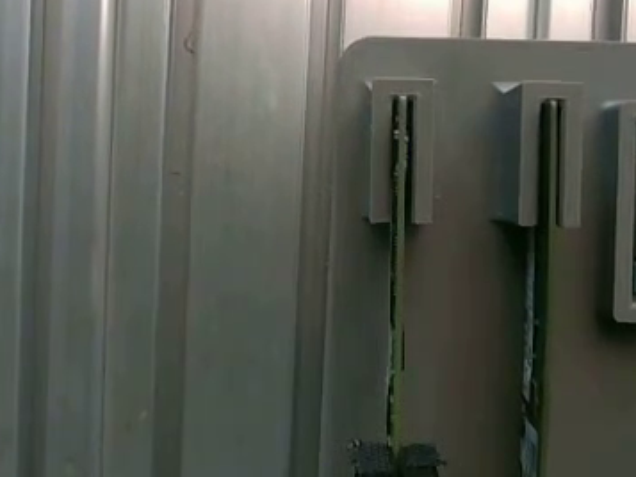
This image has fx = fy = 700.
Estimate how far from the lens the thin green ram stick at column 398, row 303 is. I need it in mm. ~178 mm
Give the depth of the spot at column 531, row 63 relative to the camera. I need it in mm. ~187 mm
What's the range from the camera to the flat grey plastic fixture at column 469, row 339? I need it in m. ~0.192 m
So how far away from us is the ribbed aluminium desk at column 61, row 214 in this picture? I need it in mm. ~204 mm
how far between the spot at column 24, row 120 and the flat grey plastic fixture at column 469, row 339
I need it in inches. ~5.5 in
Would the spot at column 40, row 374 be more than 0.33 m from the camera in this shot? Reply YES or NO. NO
